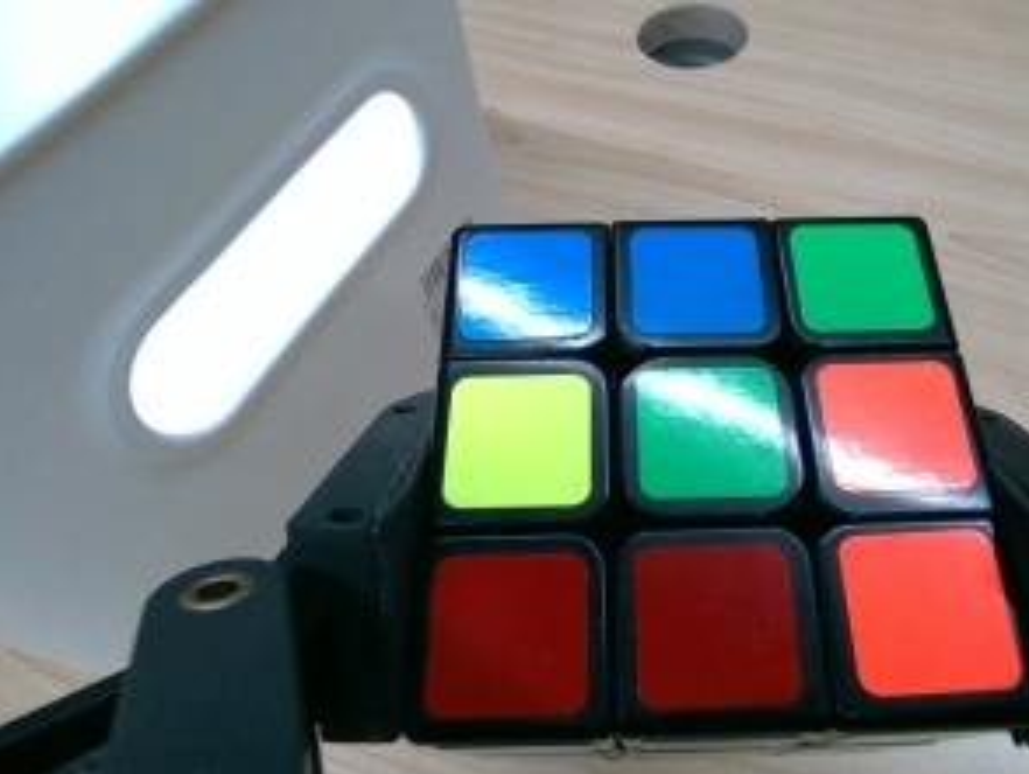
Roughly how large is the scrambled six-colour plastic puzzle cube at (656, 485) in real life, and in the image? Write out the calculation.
Physical size ≈ 5.5 cm
Edge pixels: (434, 490), (980, 479)
Size in the image = √((980 − 434)² + (490 − 479)²) = 546 px
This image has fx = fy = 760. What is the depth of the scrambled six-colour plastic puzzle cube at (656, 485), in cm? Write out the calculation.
Distance = focal length × physical size / size in the image = 760 × 5.5 / 546 = 7.7 cm
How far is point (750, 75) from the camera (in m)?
0.33
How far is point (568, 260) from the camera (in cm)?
8.8
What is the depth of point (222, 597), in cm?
6.9
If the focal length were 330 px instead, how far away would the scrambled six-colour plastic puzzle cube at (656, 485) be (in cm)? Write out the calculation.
Distance = focal length × physical size / size in the image = 330 × 5.5 / 546 = 3.3 cm
